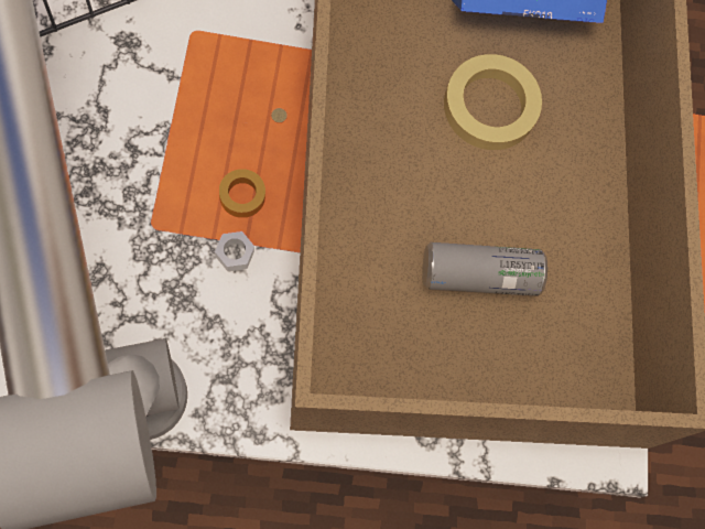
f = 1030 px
Question: I need to know: is pixel (x=414, y=103) over 8 ft from the camera?
Answer: Nope.

Question: What distance is the can seen at (x=484, y=269) from the camera at? Answer in feet. Just the number.
Answer: 3.7

Question: Looking at this photo, what's the depth of the nut seen at (x=231, y=240)? Answer in feet. Just the number.
Answer: 3.8

Question: Give me the range from the camera to pixel (x=484, y=182). Answer in feet. Just the number.
Answer: 4.0

Question: What's the distance to pixel (x=503, y=289) from the camera position? Answer in feet. Just the number.
Answer: 3.8

Question: Report the point-to-point distance between the can seen at (x=484, y=269) and the nut seen at (x=231, y=240). Answer in feet. Just the number.
Answer: 0.9

Question: Is pixel (x=253, y=317) out past 7 ft from the camera?
Answer: Nope.

